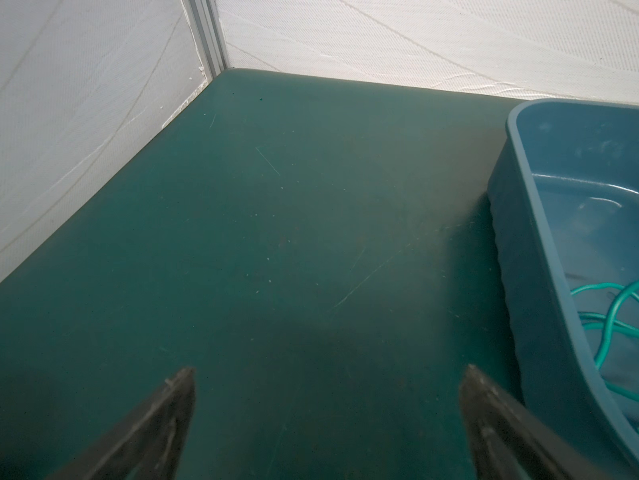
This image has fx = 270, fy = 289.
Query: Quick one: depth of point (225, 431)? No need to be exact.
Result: 147 mm
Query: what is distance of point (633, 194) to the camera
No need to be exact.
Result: 220 mm
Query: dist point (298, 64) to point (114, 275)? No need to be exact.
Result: 358 mm
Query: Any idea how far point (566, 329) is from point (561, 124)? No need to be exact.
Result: 188 mm
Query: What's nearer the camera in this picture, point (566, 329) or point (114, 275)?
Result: point (566, 329)
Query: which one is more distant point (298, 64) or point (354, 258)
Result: point (298, 64)
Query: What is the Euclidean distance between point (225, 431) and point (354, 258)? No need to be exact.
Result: 126 mm
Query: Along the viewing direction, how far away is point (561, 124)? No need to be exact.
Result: 210 mm
